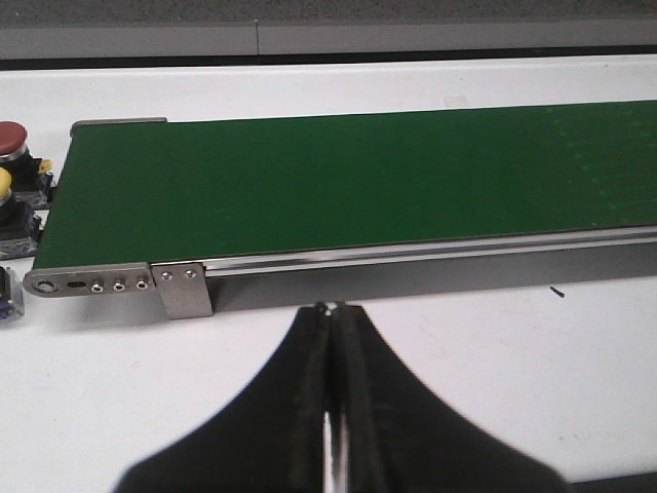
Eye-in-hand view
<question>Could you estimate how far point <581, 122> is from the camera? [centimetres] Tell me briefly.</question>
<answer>Along the camera's viewing axis, point <581, 122> is 46.9 centimetres out.</answer>
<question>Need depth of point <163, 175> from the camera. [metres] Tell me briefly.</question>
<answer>The camera is separated from point <163, 175> by 0.400 metres.</answer>
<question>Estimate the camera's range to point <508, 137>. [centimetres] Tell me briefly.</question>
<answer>Point <508, 137> lies at roughly 45.0 centimetres from the camera.</answer>
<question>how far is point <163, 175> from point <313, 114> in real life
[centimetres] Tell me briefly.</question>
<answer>Point <163, 175> lies at a distance from point <313, 114> of about 22.4 centimetres.</answer>
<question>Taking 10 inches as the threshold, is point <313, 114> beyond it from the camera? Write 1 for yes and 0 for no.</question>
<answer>1</answer>
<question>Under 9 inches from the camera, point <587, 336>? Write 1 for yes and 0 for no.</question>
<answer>0</answer>
